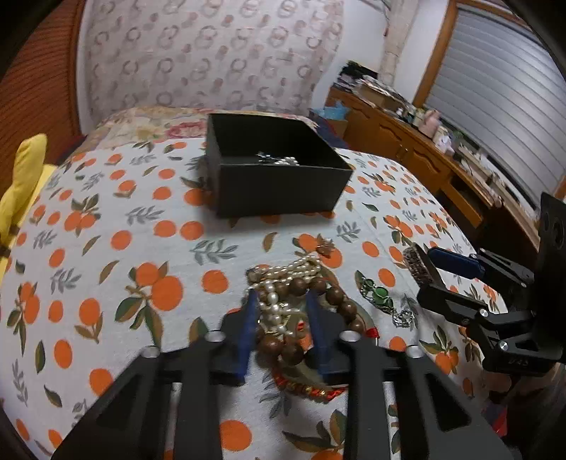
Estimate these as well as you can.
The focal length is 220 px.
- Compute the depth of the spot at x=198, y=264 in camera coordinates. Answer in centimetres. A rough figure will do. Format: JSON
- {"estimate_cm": 16}
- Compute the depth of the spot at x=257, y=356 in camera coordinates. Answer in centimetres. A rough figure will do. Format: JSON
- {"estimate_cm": 12}
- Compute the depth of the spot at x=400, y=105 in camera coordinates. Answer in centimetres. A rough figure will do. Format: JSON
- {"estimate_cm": 139}
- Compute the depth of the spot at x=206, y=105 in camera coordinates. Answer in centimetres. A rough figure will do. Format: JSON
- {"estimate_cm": 163}
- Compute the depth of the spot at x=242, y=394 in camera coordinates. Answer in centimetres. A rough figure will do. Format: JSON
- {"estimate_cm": 10}
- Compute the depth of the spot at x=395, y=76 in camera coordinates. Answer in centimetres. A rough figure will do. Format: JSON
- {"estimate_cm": 147}
